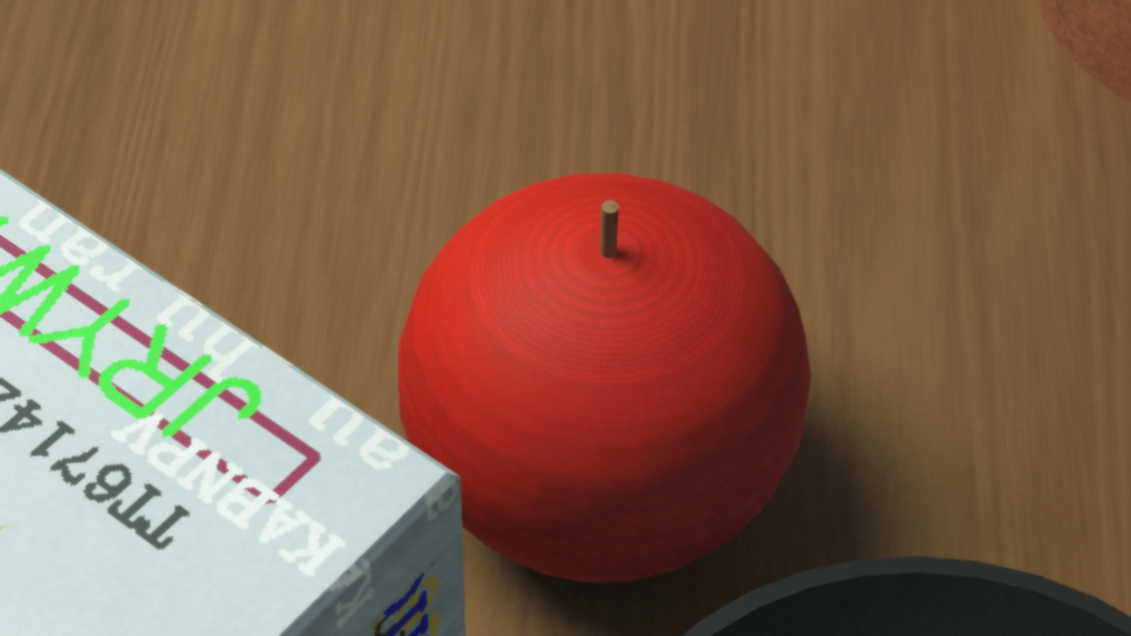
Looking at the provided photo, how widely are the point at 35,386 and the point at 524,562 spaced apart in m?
0.184

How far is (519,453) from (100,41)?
16.4 cm

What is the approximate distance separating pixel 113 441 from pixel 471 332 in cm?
16.8

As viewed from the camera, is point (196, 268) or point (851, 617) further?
point (196, 268)

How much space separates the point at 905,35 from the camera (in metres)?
0.487

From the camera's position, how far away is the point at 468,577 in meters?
0.403

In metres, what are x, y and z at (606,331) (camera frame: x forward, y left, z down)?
(0.361, -0.006, 0.002)

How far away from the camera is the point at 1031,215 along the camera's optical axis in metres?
0.456

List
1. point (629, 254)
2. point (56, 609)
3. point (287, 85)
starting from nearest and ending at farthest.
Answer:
point (56, 609)
point (629, 254)
point (287, 85)

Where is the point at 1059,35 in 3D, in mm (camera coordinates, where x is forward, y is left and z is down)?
(485, -98, -56)

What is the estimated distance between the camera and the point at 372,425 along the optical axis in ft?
0.667

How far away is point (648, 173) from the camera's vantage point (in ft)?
1.515

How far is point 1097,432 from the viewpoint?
42.4cm

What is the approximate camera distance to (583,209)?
14.79 inches

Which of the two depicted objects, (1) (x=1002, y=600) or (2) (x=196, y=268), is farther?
(2) (x=196, y=268)

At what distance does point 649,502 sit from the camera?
366 millimetres

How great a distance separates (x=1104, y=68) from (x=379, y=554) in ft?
1.022

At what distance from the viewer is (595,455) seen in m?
0.361

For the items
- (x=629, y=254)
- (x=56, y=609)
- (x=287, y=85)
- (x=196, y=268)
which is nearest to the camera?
(x=56, y=609)

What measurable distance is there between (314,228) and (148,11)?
0.068m

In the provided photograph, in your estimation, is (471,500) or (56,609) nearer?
(56,609)

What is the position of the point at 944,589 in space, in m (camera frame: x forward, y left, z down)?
(0.374, -0.058, 0.042)

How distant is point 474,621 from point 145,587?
0.682 feet
